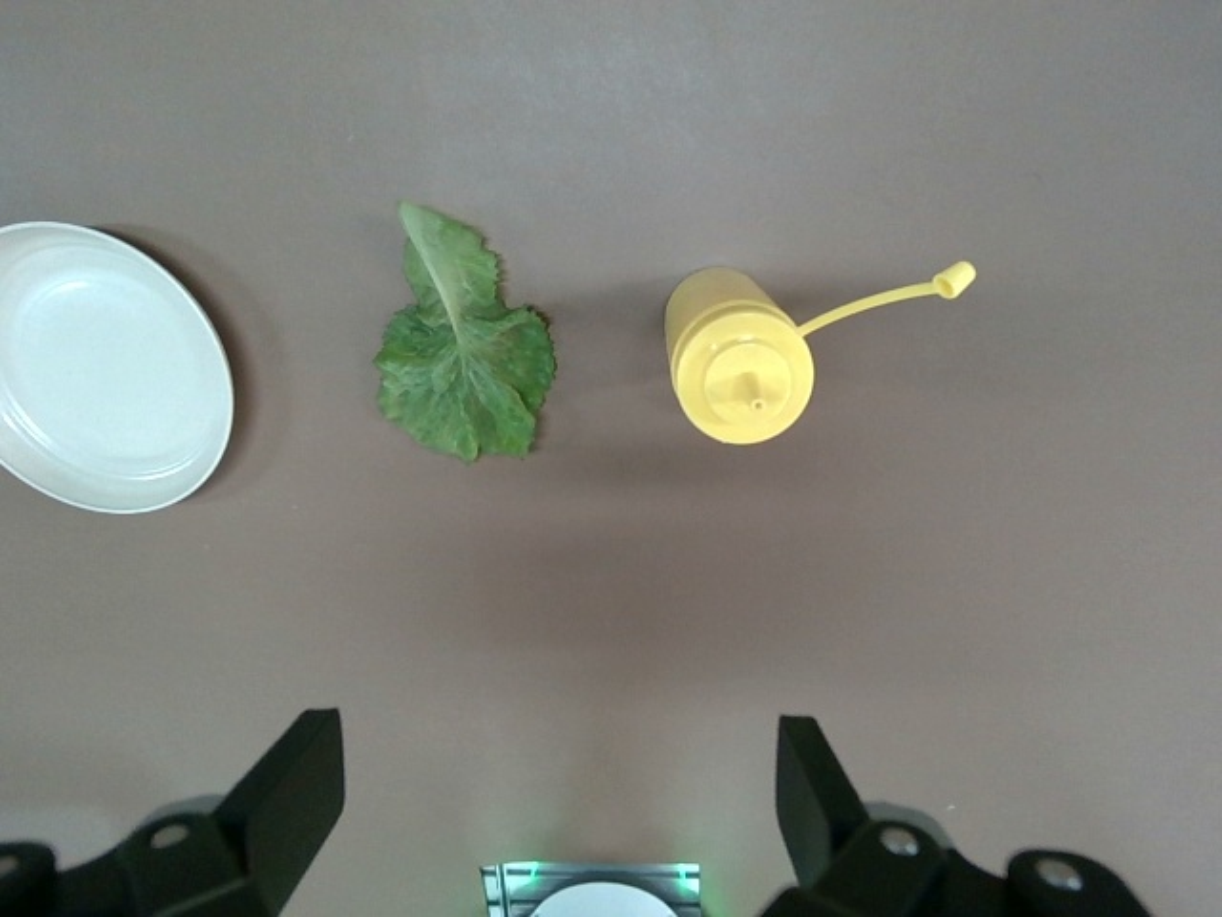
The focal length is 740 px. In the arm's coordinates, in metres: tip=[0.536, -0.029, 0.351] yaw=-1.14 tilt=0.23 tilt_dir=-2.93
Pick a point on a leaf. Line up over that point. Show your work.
Leaf: at (464, 362)
Going straight down, the gripper lands at: (619, 375)
Gap right in the picture ≈ -0.100 m
Gap up in the picture ≈ 0.013 m
Picture right, in the arm's axes = (cos(yaw), sin(yaw)) = (cos(-1.14), sin(-1.14)) = (0.418, -0.909)
Picture up, in the arm's axes = (-sin(yaw), cos(yaw)) = (0.909, 0.418)
Move = gap right · picture right + gap up · picture up = -0.100 · (0.418, -0.909) + 0.013 · (0.909, 0.418) = (-0.030, 0.096) m
Goal = tip + move = (0.536, -0.029) + (-0.030, 0.096) = (0.506, 0.067) m
Length of the move = √((-0.030)² + 0.096²) = 0.101 m
Lined up before the move (within 0.02 m)? 0.101 ≥ 0.02, so no
